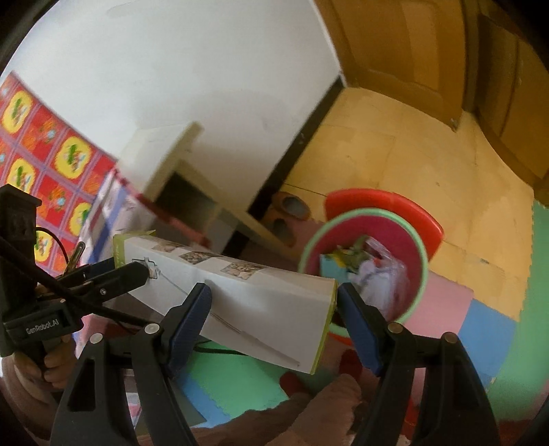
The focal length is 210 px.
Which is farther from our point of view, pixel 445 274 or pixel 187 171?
pixel 445 274

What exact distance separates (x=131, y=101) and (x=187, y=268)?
650 mm

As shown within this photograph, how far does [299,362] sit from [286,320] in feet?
0.09

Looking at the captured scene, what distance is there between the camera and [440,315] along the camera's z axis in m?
0.56

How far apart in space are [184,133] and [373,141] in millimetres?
1044

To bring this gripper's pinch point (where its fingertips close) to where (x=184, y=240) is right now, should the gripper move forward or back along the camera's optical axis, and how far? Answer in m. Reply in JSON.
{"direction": "forward", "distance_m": 0.198}

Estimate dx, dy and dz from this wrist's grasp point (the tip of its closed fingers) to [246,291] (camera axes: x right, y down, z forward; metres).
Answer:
(-0.016, -0.004, -0.021)

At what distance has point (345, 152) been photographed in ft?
3.45

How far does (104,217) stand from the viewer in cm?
32.7

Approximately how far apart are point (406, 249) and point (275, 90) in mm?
900

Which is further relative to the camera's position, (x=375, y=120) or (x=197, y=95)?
(x=375, y=120)

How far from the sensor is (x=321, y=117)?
1193 mm

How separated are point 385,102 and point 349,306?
4.840 feet

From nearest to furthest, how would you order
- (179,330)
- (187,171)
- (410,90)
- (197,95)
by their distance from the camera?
(179,330) < (187,171) < (197,95) < (410,90)

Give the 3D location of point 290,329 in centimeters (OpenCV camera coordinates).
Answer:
(0.8, 5.1, 10.0)

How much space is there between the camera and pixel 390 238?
0.41 meters

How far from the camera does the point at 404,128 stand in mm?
934

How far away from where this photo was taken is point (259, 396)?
74.8cm

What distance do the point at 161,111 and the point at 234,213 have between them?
455mm

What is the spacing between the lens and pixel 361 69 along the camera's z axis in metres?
1.03

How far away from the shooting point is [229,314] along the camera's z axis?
113mm

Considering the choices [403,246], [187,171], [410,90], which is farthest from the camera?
[410,90]

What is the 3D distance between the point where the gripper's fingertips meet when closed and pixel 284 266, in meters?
0.84

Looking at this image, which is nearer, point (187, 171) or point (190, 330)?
point (190, 330)

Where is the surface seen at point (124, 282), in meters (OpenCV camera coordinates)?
(-0.110, 0.038, 0.123)

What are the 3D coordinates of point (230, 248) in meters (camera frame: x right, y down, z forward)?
(-0.218, 0.088, 1.026)

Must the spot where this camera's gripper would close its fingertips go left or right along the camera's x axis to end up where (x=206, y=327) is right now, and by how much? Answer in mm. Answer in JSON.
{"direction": "left", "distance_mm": 45}
